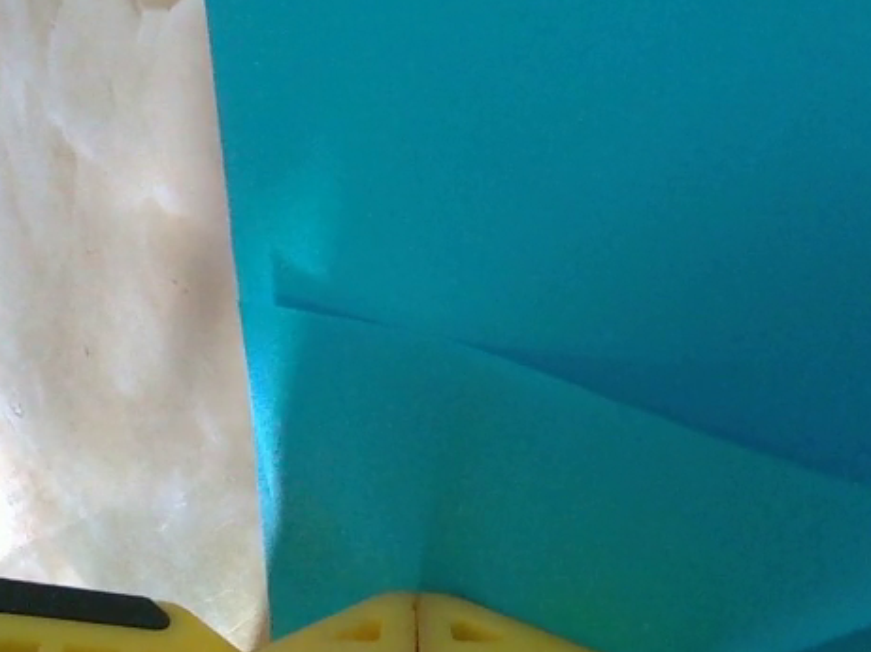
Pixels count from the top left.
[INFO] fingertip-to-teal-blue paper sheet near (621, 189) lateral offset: 18 millimeters right
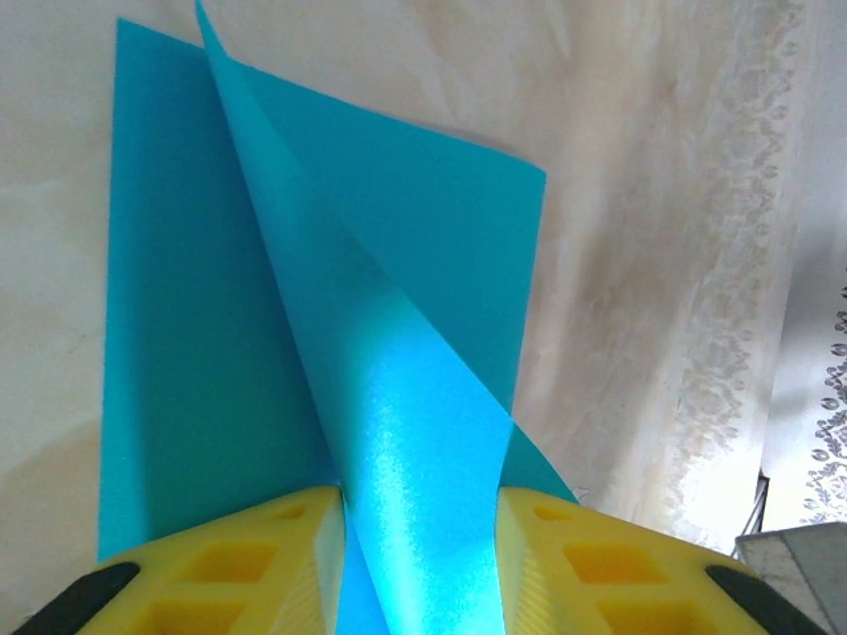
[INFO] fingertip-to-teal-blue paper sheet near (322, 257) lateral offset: 14 millimeters left
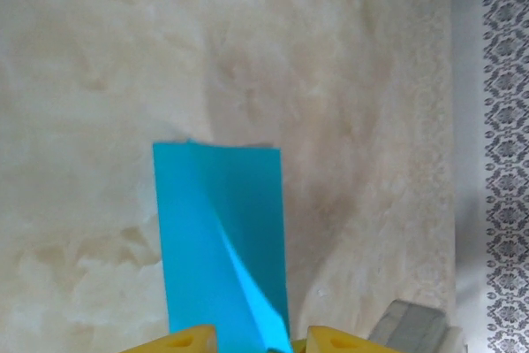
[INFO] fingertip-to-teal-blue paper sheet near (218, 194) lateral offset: 26 millimeters left
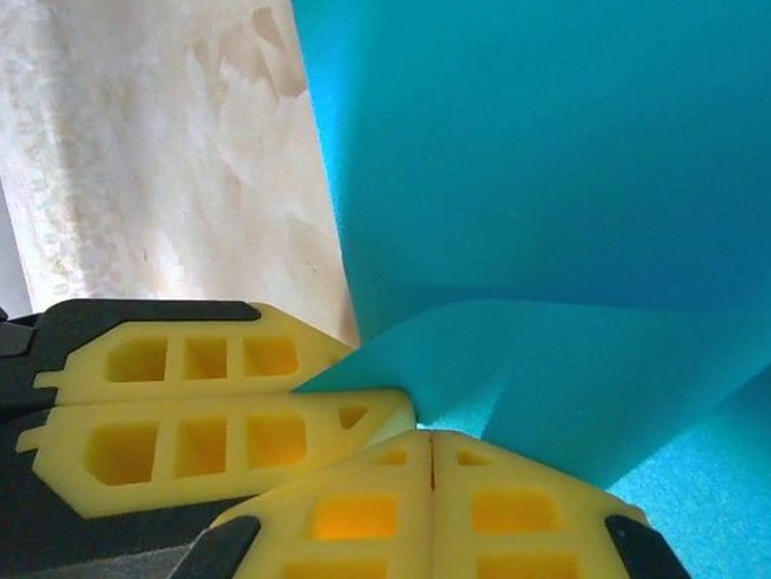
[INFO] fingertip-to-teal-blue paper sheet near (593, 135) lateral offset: 22 millimeters right
